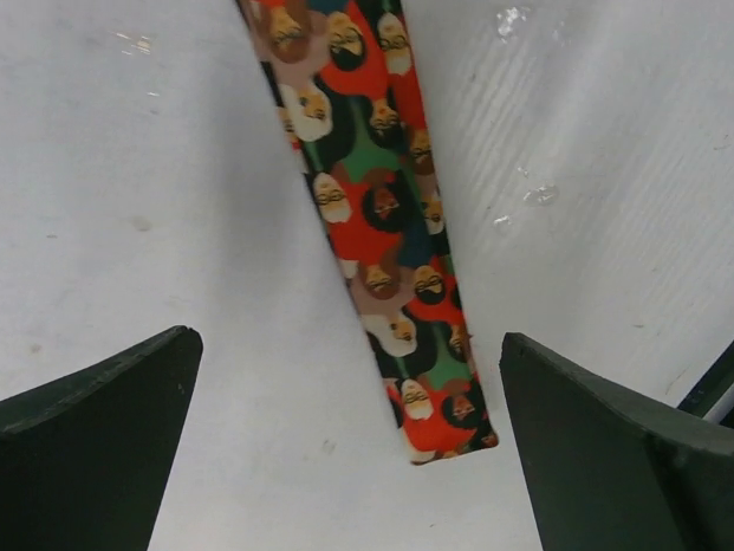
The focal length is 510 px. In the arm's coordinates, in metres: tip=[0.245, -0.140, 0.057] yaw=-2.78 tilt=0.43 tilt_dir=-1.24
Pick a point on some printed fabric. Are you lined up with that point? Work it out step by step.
Printed fabric: pixel (331, 37)
Going straight down, the gripper lands at: (350, 273)
Error right in the image ~ -0.005 m
Error up in the image ~ 0.079 m
Image right, in the arm's axes = (cos(yaw), sin(yaw)) = (cos(-2.78), sin(-2.78)) = (-0.935, -0.354)
Image up, in the arm's axes = (-sin(yaw), cos(yaw)) = (0.354, -0.935)
Move = error right * image right + error up * image up = -0.005 * (-0.935, -0.354) + 0.079 * (0.354, -0.935) = (0.033, -0.072) m
Target = tip + move = (0.245, -0.140) + (0.033, -0.072) = (0.278, -0.212) m
Distance to move = sqrt(0.033**2 + (-0.072)**2) = 0.079 m
Lined up (within 0.02 m)? 0.079 >= 0.02, so no
